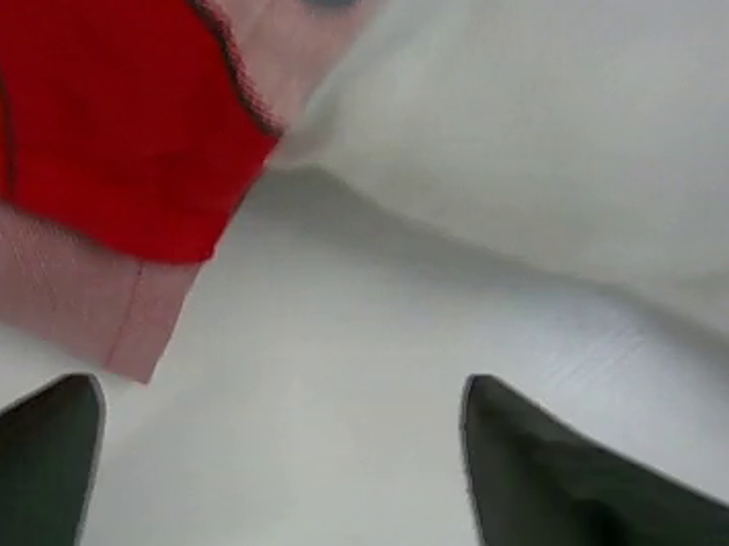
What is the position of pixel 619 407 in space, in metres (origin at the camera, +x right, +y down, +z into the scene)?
(0.110, 0.058, 0.353)

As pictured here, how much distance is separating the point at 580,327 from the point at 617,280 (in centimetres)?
2.5

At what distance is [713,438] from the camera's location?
0.36 m

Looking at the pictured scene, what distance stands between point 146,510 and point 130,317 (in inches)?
3.30

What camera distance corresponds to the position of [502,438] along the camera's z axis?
4.74 inches

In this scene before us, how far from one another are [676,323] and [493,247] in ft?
0.30

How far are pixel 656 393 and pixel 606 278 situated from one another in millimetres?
59

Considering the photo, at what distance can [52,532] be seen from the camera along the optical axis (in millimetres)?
122

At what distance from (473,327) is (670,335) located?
0.09 metres

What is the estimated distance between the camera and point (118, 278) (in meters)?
0.29

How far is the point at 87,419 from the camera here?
0.15 metres

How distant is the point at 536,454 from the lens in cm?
10.3

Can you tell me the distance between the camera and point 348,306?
0.33 meters

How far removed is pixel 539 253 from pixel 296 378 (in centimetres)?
11.1

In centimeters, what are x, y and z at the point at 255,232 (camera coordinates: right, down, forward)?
(-4.4, -1.6, 31.8)

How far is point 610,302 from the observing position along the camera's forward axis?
1.142ft

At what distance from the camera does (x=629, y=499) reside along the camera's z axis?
0.09 m

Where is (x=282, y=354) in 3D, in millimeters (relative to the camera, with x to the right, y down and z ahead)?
(-34, 33, 325)
